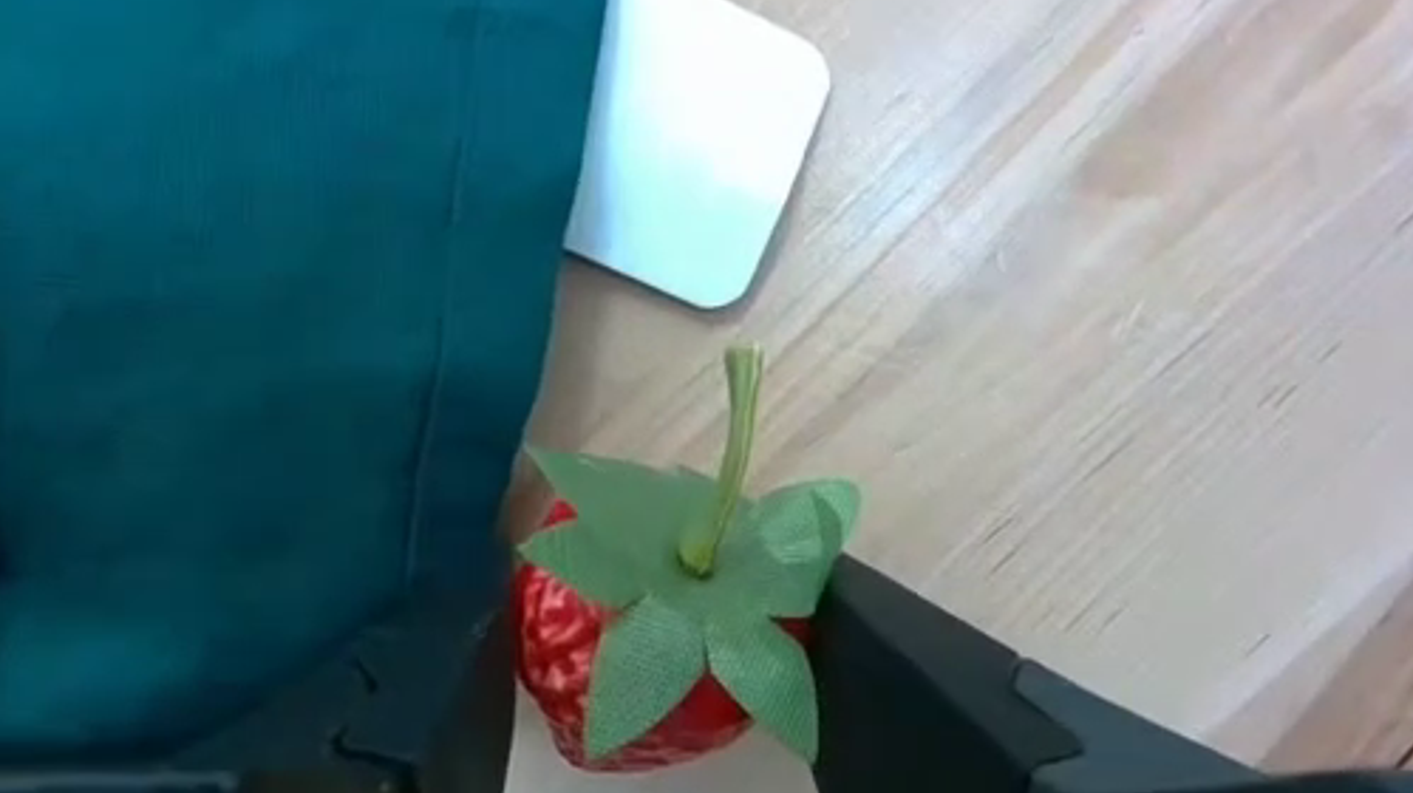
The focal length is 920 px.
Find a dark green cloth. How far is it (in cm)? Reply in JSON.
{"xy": [97, 417], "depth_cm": 10.3}
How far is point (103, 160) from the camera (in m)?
0.101
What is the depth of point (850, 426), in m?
0.120
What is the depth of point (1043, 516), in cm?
12.2
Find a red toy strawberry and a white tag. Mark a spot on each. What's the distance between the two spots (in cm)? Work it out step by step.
Red toy strawberry: pixel (675, 573), depth ≈ 9.6 cm
White tag: pixel (712, 80), depth ≈ 11.5 cm
Difference across the image ≈ 5.9 cm
Depth difference = 11.5 - 9.6 = 1.9 cm
Straight-line distance = √(difference across the image² + depth difference²) = √(5.9² + 1.9²) = 6.2 cm
